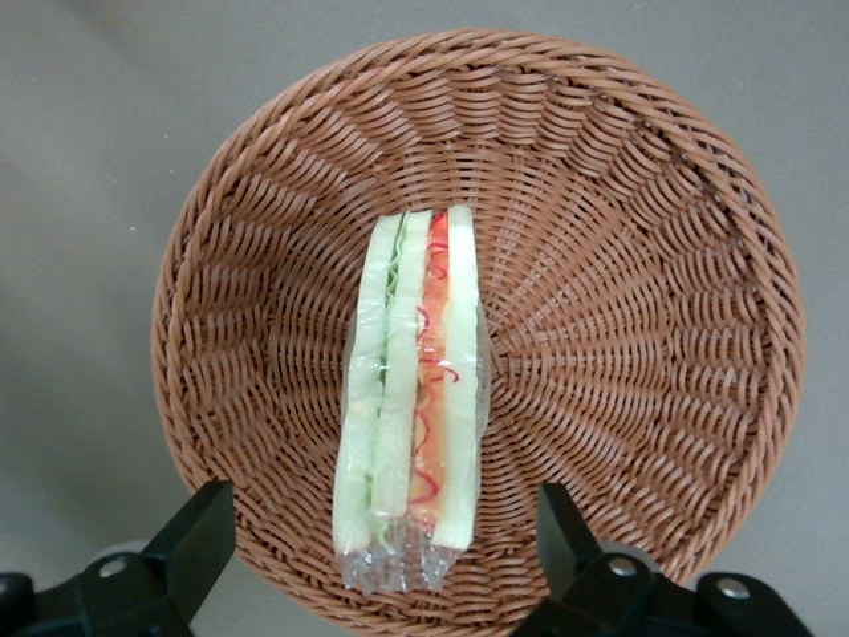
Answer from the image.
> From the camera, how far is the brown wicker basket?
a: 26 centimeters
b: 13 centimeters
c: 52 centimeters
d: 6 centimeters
a
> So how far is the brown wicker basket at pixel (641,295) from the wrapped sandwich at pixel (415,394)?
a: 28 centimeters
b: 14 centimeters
b
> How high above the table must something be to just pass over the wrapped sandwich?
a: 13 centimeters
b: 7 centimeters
a
